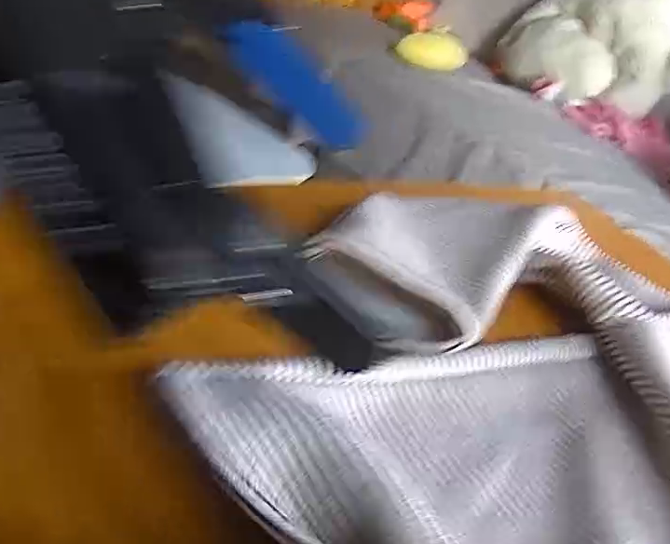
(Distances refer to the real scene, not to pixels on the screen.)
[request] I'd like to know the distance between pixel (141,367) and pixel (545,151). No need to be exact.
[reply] 102 cm.
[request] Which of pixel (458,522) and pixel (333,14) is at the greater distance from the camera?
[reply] Pixel (333,14).
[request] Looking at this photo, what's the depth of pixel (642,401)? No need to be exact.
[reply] 28 cm.
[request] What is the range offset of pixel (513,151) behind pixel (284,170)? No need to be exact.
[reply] 33 cm.
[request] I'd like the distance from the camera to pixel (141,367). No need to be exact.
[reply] 24 cm.
